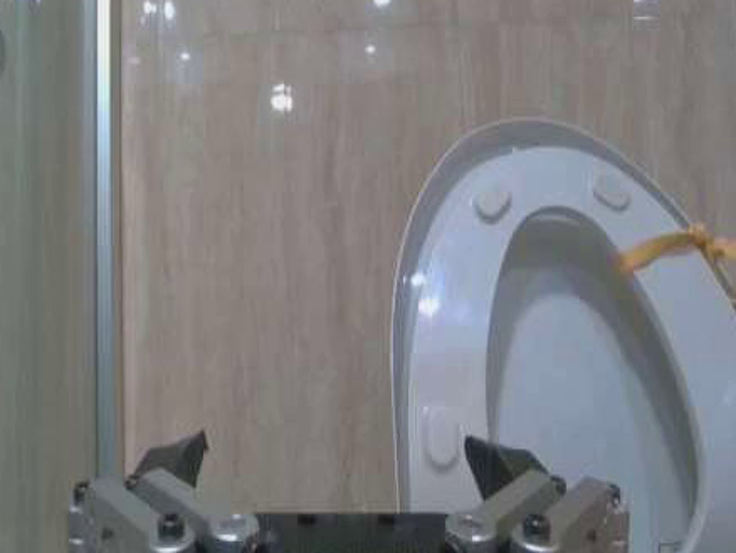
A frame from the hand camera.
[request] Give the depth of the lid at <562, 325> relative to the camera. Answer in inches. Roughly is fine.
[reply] 26in
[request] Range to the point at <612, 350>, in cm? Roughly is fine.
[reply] 64cm
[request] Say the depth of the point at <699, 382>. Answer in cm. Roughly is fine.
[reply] 56cm
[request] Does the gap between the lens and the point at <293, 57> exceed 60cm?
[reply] yes
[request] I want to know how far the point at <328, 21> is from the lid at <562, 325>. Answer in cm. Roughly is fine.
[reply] 56cm
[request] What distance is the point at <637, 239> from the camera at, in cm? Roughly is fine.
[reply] 61cm
